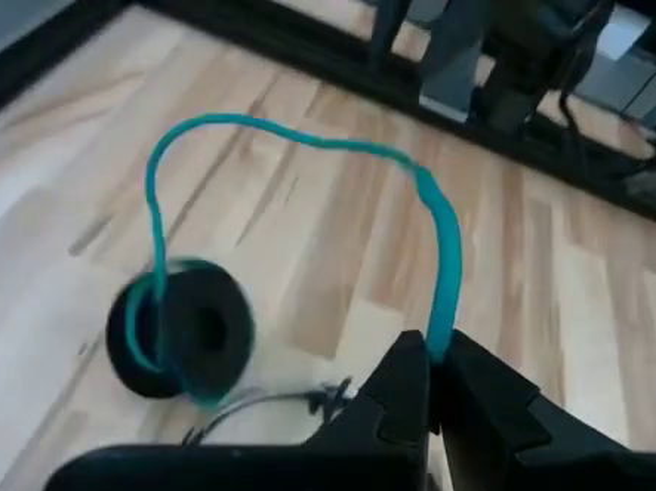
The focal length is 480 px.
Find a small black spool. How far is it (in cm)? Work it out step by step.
Pixel: (205, 317)
Endpoints: (107, 332), (253, 332)
Apparent size = 253 - 107 = 146 px
True size ≈ 7.1 cm
Depth = focal length · true size / apparent size = 480 · 7.1 / 146 = 23.3 cm
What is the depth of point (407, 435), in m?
0.061
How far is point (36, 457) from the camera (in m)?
0.226
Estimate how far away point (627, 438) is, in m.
0.340
